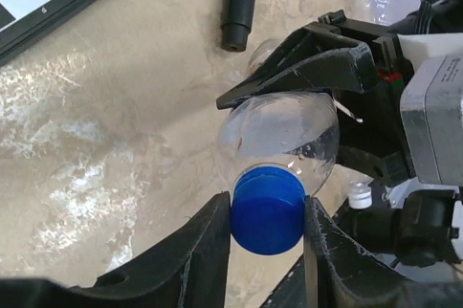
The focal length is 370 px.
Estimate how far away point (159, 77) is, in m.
0.327
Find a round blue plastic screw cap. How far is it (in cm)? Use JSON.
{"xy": [266, 219], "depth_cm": 13.5}
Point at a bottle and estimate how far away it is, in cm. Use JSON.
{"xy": [278, 140], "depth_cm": 17.3}
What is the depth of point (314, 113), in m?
0.190
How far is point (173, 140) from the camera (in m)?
0.332
